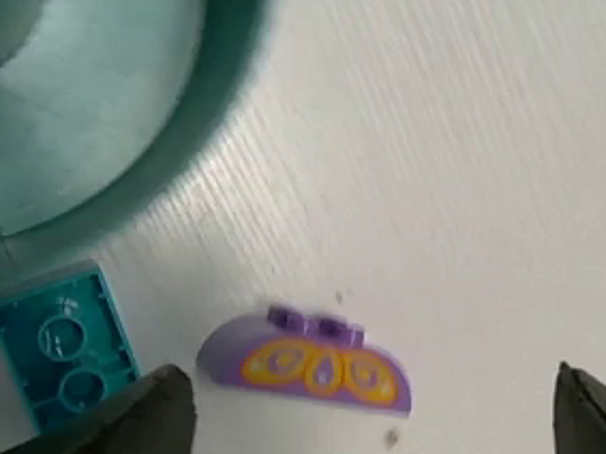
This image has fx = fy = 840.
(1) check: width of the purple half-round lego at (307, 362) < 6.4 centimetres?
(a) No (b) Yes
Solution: (b) Yes
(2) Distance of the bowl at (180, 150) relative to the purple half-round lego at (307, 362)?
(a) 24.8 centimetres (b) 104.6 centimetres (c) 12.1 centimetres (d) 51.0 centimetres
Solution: (c) 12.1 centimetres
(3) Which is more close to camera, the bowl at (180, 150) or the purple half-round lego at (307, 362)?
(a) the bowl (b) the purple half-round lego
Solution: (a) the bowl
